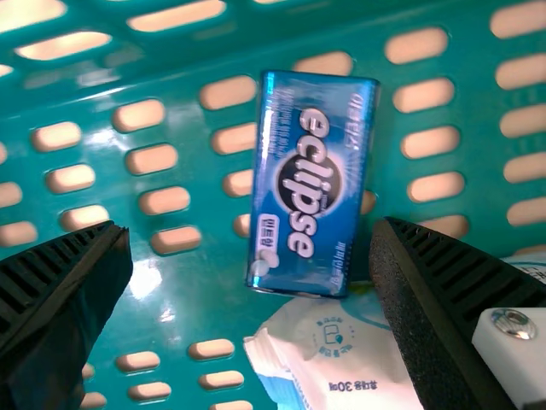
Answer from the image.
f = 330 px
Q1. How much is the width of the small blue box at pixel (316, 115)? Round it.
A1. The small blue box at pixel (316, 115): about 4 cm.

